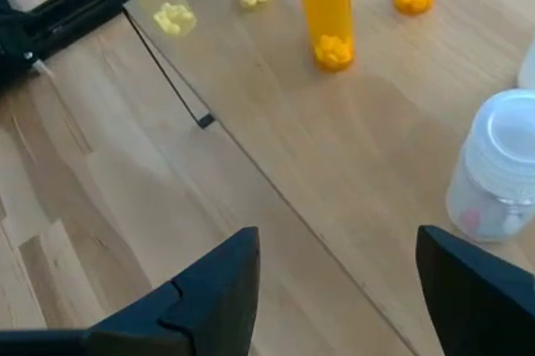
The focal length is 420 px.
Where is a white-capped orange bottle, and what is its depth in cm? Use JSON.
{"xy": [324, 4], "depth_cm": 18.9}
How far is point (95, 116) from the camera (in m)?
0.446
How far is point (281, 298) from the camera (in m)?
0.323
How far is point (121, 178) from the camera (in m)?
0.402
